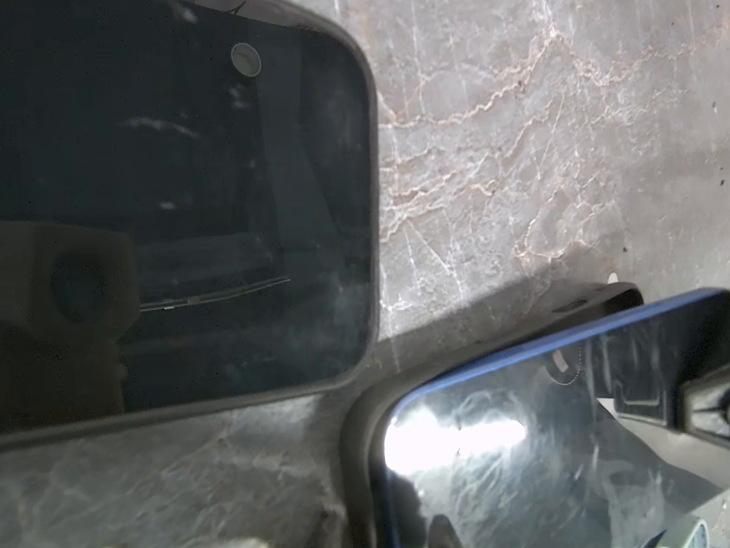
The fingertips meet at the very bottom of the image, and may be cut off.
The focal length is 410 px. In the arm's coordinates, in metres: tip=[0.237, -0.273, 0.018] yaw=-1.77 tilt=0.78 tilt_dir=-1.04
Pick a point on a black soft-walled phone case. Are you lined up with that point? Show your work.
Black soft-walled phone case: pixel (358, 475)
Spot straight below the gripper: (380, 535)
Error right in the image ≈ -0.004 m
Error up in the image ≈ 0.013 m
Image right, in the arm's axes = (cos(yaw), sin(yaw)) = (cos(-1.77), sin(-1.77)) = (-0.198, -0.980)
Image up, in the arm's axes = (-sin(yaw), cos(yaw)) = (0.980, -0.198)
Move = error right × image right + error up × image up = -0.004 × (-0.198, -0.980) + 0.013 × (0.980, -0.198) = (0.014, 0.001) m
Goal = tip + move = (0.237, -0.273) + (0.014, 0.001) = (0.251, -0.272) m
Length of the move = √(0.014² + 0.001²) = 0.014 m
Lined up (within 0.02 m)? 0.014 < 0.02, so yes
